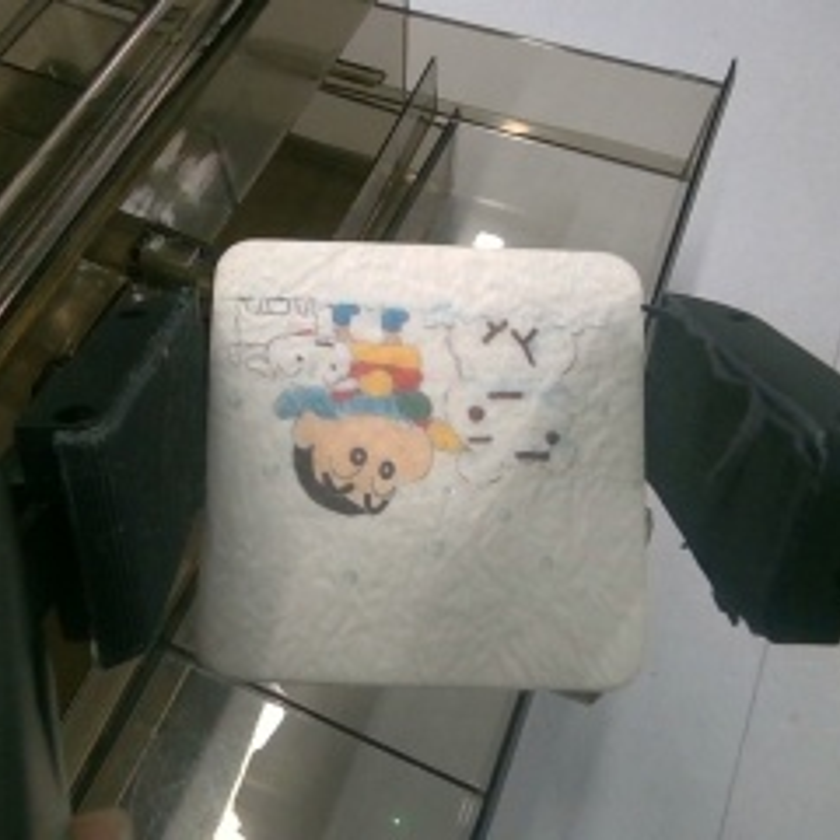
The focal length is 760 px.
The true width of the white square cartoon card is 51 mm.
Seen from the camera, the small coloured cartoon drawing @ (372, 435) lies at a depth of 89 mm.
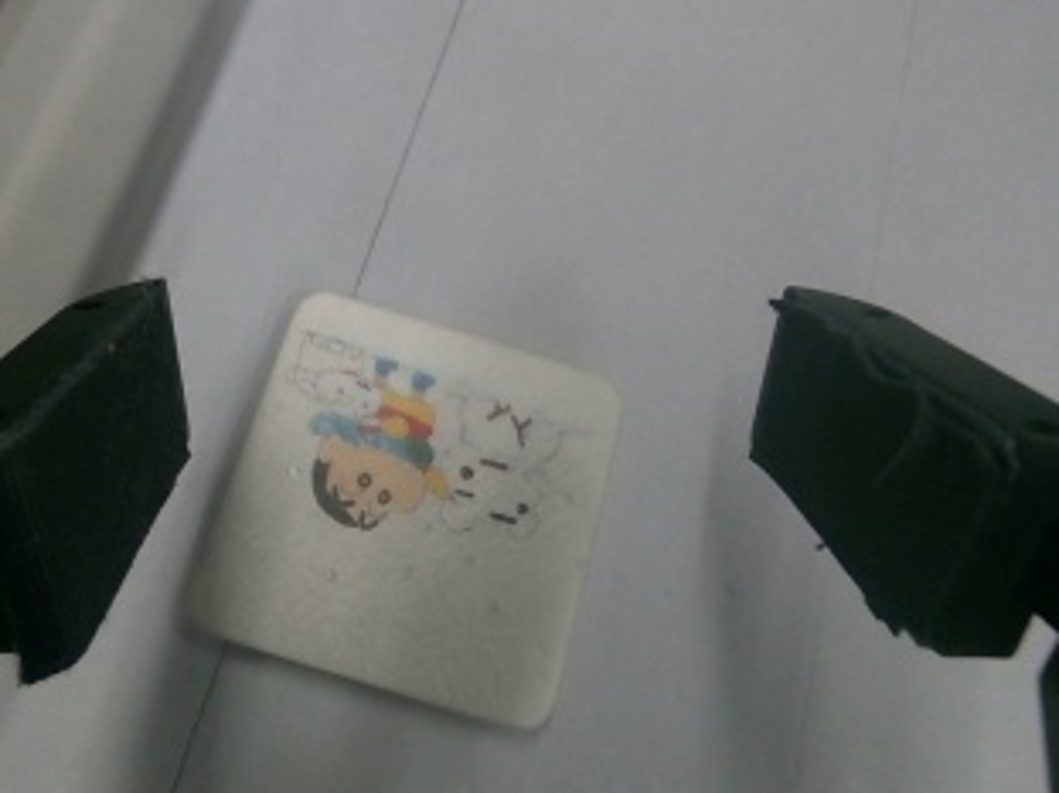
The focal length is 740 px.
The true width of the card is 58 mm.
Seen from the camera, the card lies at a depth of 114 mm.
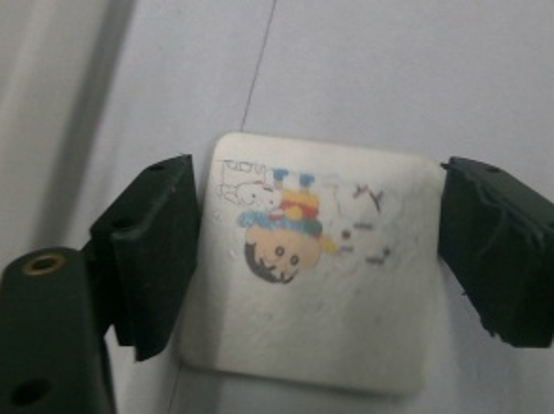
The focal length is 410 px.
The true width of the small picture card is 52 mm.
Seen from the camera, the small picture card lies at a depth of 84 mm.
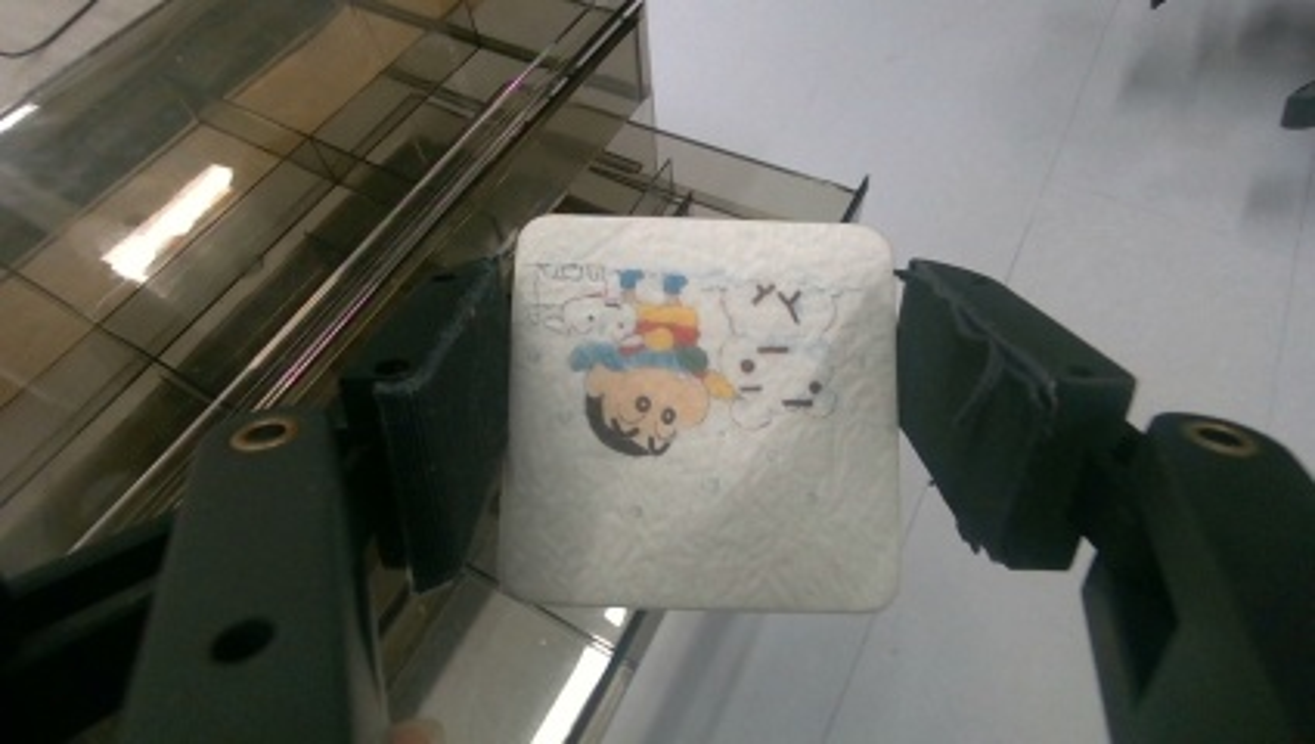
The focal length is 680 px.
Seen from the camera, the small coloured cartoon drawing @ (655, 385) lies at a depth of 88 mm.
